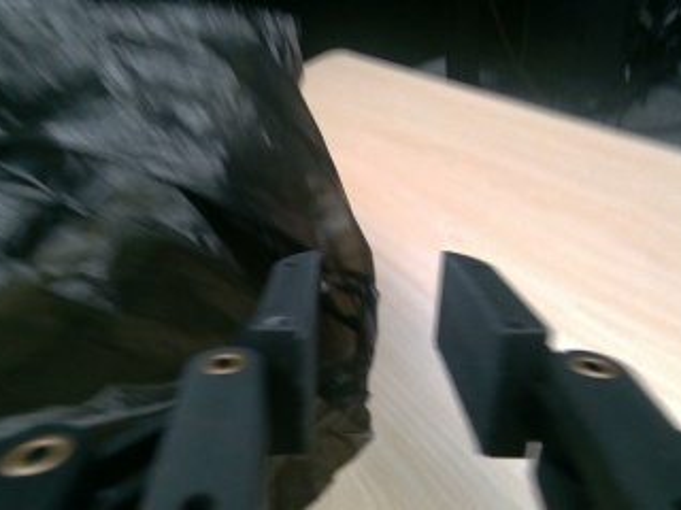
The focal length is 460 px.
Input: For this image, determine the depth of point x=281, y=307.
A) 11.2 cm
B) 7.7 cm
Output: B)
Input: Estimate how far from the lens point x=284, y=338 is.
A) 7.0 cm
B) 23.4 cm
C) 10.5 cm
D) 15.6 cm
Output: A)
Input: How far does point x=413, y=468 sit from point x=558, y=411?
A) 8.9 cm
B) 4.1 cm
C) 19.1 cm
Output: C)
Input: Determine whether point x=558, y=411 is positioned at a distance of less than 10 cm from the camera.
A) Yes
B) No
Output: A)
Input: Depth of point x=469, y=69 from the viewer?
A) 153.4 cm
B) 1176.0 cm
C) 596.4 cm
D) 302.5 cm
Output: A)
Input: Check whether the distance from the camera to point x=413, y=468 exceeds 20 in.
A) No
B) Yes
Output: A)
